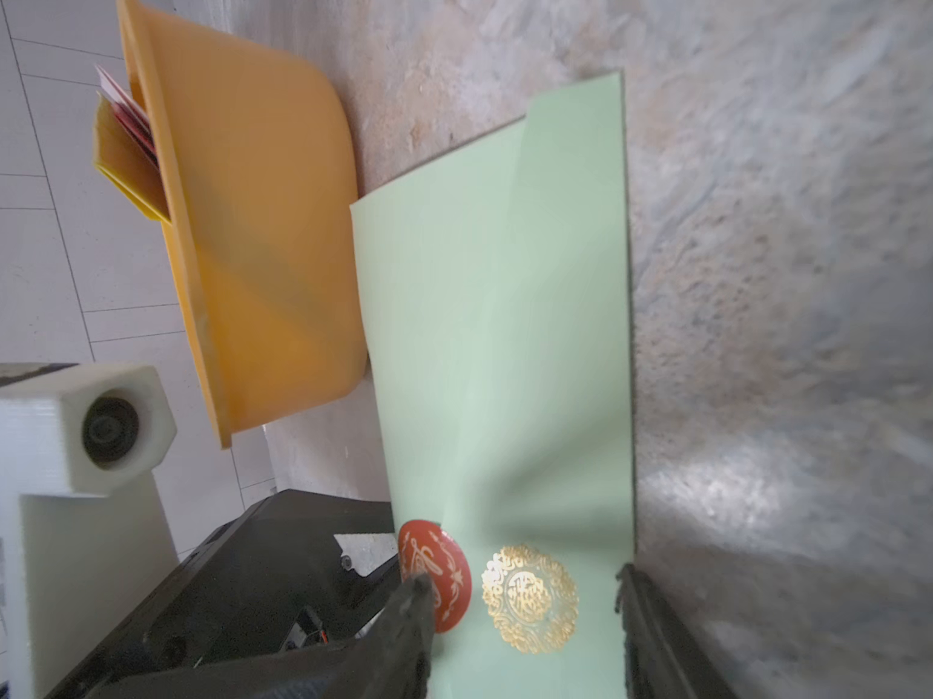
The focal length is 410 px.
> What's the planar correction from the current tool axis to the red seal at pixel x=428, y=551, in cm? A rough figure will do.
left 3; down 3
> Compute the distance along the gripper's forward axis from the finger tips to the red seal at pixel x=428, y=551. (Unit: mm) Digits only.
36
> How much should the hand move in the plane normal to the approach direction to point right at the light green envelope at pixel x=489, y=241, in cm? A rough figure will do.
left 1; up 6
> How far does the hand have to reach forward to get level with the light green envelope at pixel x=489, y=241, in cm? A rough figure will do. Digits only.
5
